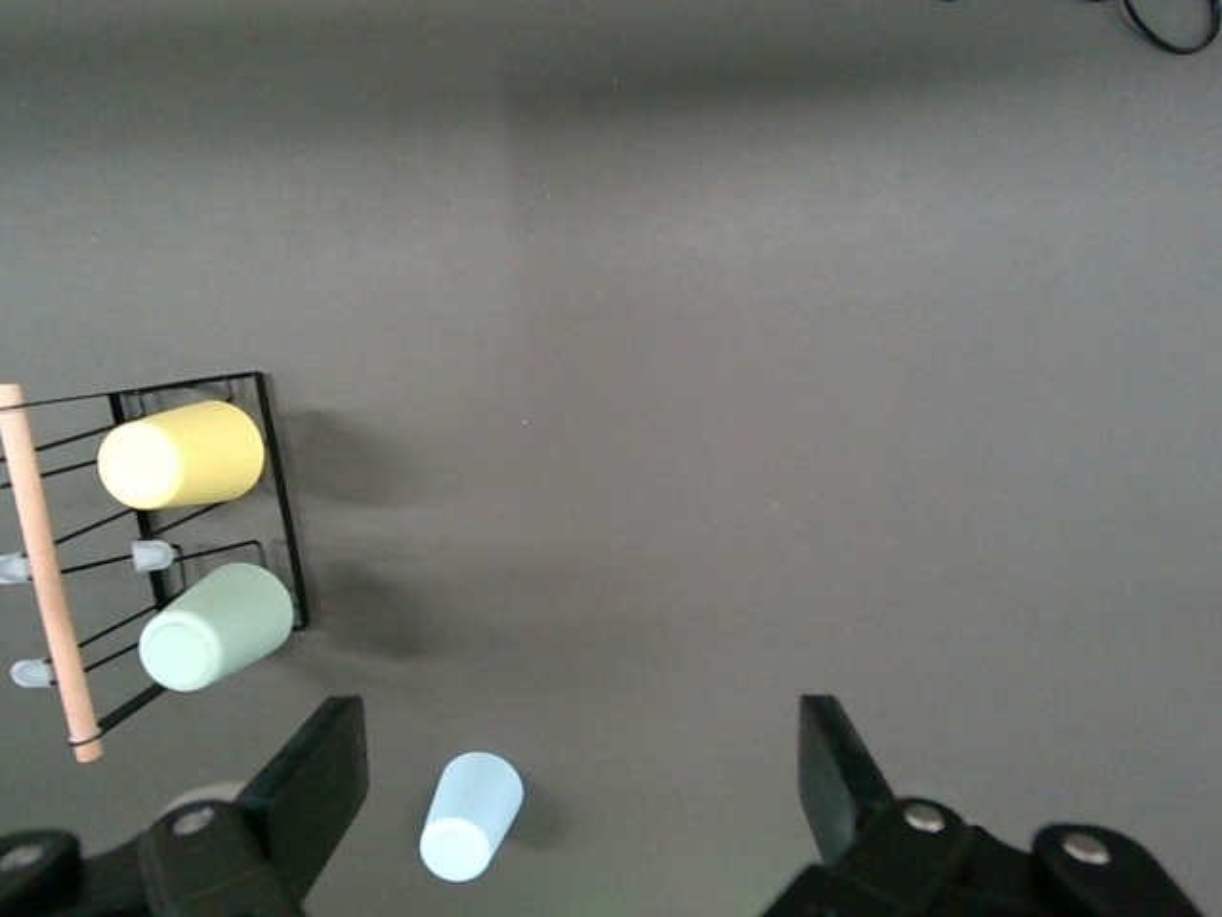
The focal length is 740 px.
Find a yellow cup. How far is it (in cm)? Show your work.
Pixel: (197, 453)
Opposite edges: (102, 479), (260, 440)
Apparent size = √((260 - 102)² + (479 - 440)²) = 163 px
Actual size ≈ 11.4 cm
Distance = focal length × actual size / apparent size = 740 × 11.4 / 163 = 51.8 cm
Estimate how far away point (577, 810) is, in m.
0.67
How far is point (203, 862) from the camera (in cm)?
9.5
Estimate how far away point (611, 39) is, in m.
0.55
